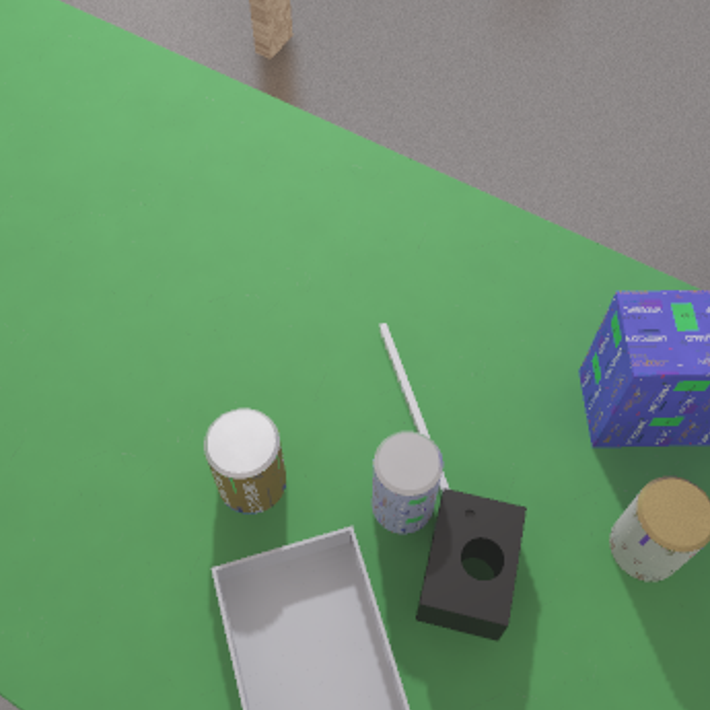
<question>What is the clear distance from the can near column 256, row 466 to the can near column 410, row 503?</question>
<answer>4 inches</answer>
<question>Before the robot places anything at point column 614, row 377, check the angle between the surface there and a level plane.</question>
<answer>90°</answer>
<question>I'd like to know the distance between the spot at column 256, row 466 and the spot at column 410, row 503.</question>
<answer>6 inches</answer>
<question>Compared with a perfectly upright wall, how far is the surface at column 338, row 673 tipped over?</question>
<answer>90°</answer>
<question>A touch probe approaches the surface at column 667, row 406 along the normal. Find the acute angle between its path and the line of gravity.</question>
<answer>90°</answer>
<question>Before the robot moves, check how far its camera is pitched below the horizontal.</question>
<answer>61°</answer>
